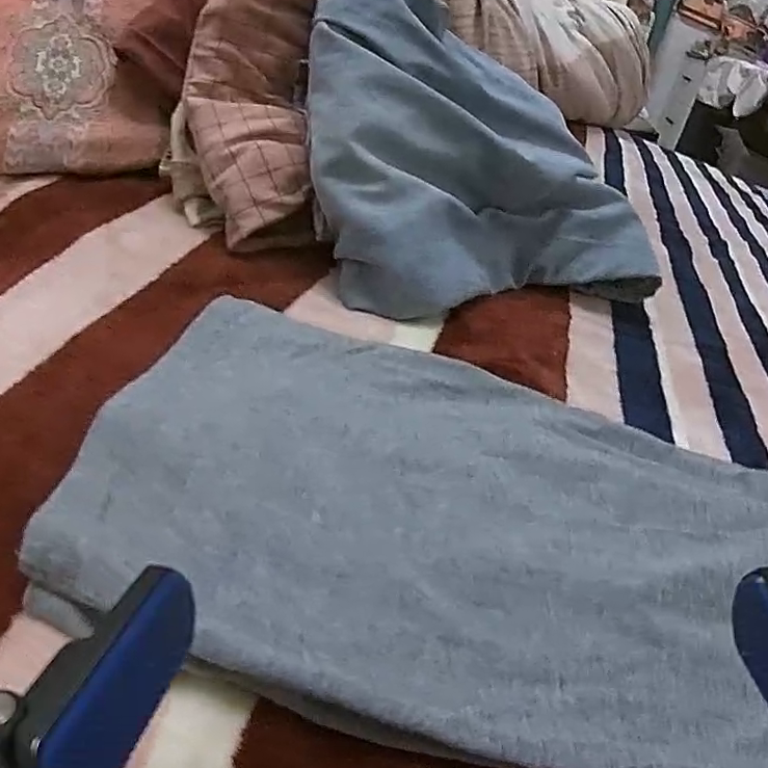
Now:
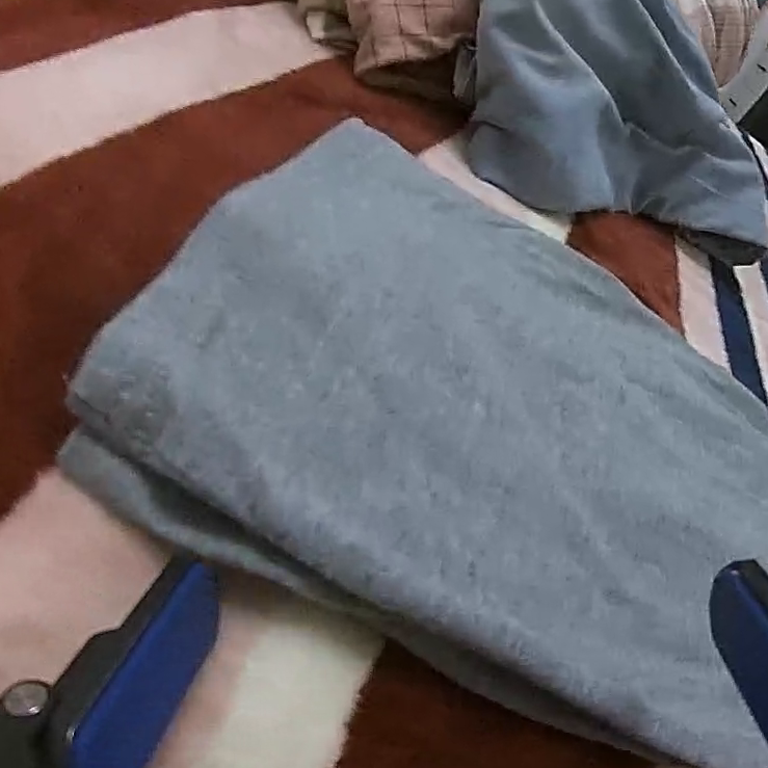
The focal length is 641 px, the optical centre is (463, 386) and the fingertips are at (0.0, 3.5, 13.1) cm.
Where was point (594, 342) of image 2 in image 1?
[444, 431]
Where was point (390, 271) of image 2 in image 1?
[239, 427]
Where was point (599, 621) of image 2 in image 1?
[430, 663]
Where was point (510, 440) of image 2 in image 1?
[346, 535]
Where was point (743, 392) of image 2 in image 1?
[622, 429]
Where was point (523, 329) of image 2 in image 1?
[369, 440]
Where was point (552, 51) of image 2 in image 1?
[377, 179]
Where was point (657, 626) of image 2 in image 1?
[499, 660]
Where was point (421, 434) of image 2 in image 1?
[264, 548]
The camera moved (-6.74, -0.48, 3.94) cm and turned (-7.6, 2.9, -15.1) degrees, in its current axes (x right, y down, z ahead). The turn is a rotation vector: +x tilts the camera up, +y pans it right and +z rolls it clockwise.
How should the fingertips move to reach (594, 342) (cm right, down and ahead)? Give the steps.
Match in image 1: (444, 431)
Lens distortion: small
Corrected for the turn = (444, 431) rotated by (7.6, -2.9, 15.1) degrees = (412, 336)
Disparity in x = 412 − 594 = -182 px
Pixels from centre = 412 − 463 = -51 px
Depth = (focal length × move right − pixels from centre × move ahead) ÷ disparity = (641 × (-6.74) − (-51) × 3.94) ÷ (-182) = (-4320.34 − (-200.94)) ÷ (-182) = -4119.4 ÷ (-182) = 22.6 cm
Right of the camera = (x − centre x) × depth ÷ focal length = (594 − 463) × 22.6 ÷ 641 = 4.6 cm
Down from the camera = (y − centre y) × depth ÷ focal length = (342 − 386) × 22.6 ÷ 641 = -1.6 cm
Offset = (right, down, depth) − fingertips = (4.6, -1.6, 22.6) − (0.0, 3.5, 13.1) = (4.6, -5.1, 9.5) cm
If I closed now, would that point be between the fingertips? no
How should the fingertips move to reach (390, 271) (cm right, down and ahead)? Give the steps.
Match in image 1: (239, 427)
Lens distortion: small
Corrected for the turn = (239, 427) rotated by (7.6, -2.9, 15.1) degrees = (209, 277)
Disparity in x = 209 − 390 = -181 px
Pixels from centre = 209 − 463 = -254 px
Depth = (focal length × move right − pixels from centre × move ahead) ÷ disparity = (641 × (-6.74) − (-254) × 3.94) ÷ (-181) = (-4320.34 − (-1000.76)) ÷ (-181) = -3319.58 ÷ (-181) = 18.3 cm
Right of the camera = (x − centre x) × depth ÷ focal length = (390 − 463) × 18.3 ÷ 641 = -2.1 cm
Down from the camera = (y − centre y) × depth ÷ focal length = (271 − 386) × 18.3 ÷ 641 = -3.3 cm
Offset = (right, down, depth) − fingertips = (-2.1, -3.3, 18.3) − (0.0, 3.5, 13.1) = (-2.1, -6.8, 5.2) cm
If I closed now, would that point be between the fingertips? no
